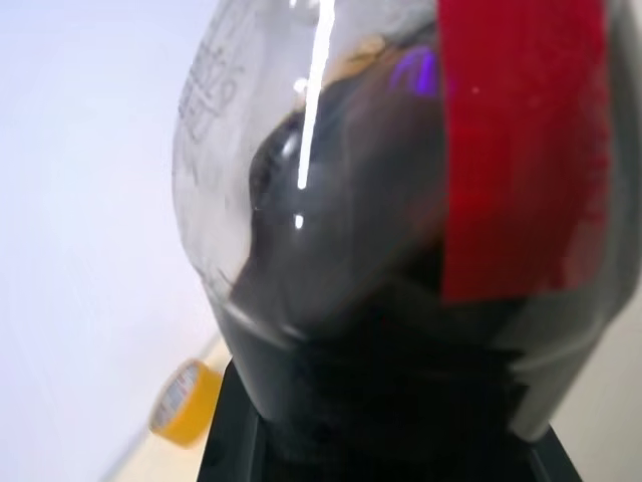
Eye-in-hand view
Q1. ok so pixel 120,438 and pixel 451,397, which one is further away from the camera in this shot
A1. pixel 120,438

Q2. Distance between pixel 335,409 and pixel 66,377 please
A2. 54.8 centimeters

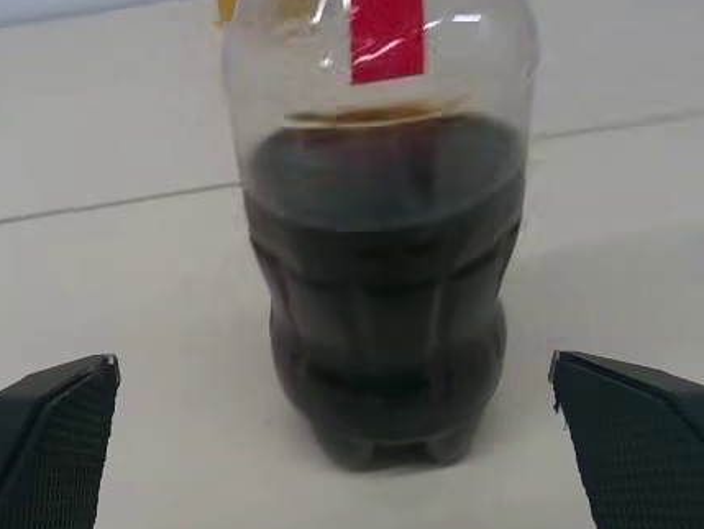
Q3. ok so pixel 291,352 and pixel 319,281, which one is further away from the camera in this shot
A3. pixel 291,352

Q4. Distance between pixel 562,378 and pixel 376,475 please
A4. 8.0 centimeters

